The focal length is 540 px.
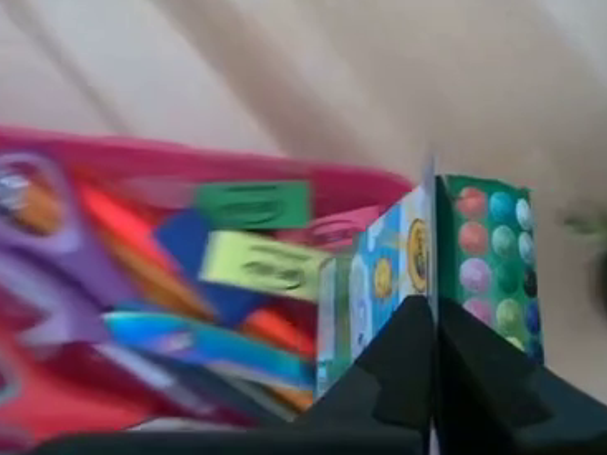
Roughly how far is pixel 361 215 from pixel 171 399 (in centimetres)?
10.6

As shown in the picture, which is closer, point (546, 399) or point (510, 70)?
point (546, 399)

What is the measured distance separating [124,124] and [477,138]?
0.15 meters

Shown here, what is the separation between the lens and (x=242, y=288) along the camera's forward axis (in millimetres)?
217

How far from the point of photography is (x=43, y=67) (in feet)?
0.77

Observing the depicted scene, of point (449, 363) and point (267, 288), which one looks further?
point (267, 288)

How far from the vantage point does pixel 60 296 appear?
0.21m

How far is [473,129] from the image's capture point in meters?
0.24

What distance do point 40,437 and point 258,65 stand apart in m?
0.17

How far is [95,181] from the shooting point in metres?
0.22

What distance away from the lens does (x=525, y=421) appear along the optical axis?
5.7 cm

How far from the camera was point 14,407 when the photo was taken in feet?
0.68

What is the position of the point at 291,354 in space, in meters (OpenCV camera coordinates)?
(-0.004, 0.052, 0.222)

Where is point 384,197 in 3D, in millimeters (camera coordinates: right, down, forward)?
(35, -13, 225)

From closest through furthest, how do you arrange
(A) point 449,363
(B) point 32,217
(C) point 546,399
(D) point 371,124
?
(C) point 546,399 < (A) point 449,363 < (B) point 32,217 < (D) point 371,124

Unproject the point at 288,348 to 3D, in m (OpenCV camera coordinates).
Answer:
(-0.005, 0.049, 0.222)

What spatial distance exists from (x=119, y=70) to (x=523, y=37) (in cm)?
17.9

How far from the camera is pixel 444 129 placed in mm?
238

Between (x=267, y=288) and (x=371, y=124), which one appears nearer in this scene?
(x=267, y=288)

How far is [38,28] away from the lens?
0.766ft

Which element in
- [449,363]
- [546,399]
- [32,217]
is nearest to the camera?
[546,399]

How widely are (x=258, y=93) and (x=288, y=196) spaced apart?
0.05 metres

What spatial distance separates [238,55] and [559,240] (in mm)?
168
